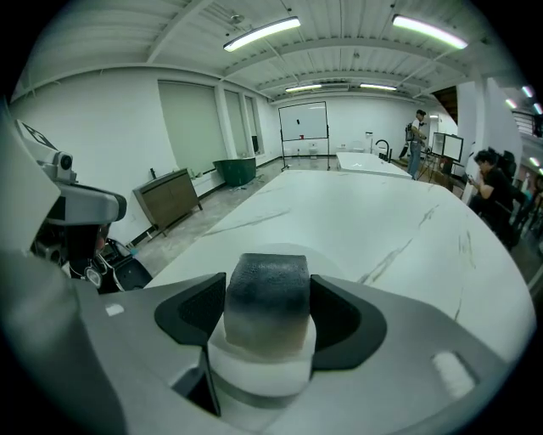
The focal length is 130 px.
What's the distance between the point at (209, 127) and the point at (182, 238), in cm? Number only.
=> 263.4
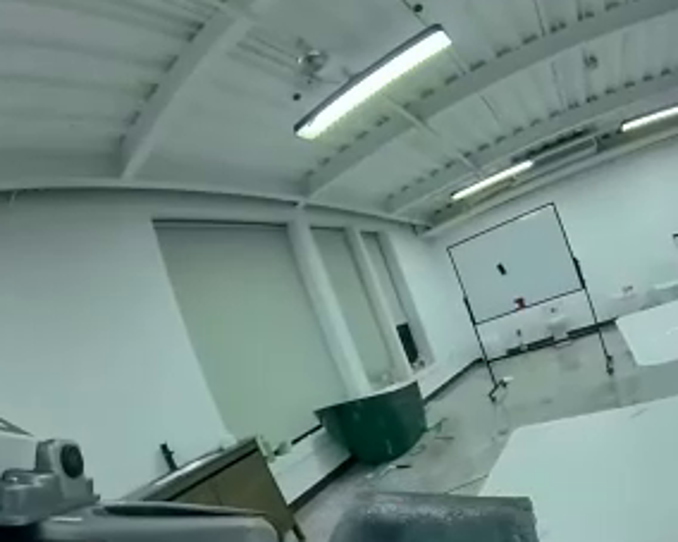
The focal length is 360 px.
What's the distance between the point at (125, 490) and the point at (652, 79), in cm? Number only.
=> 602.3
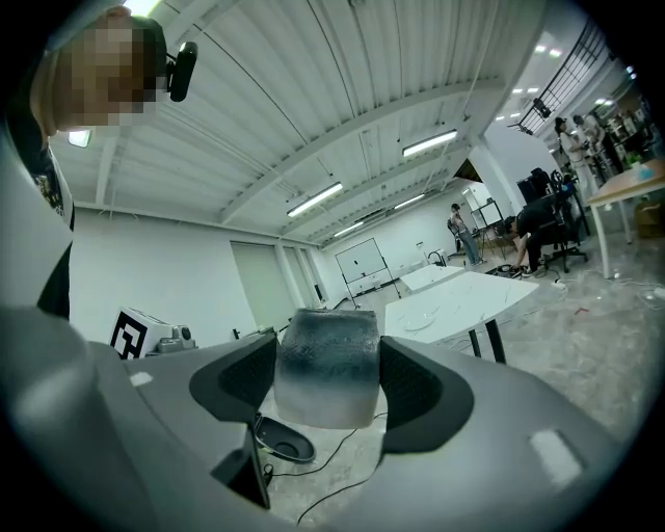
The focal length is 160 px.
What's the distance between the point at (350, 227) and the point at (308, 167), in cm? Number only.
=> 269.2
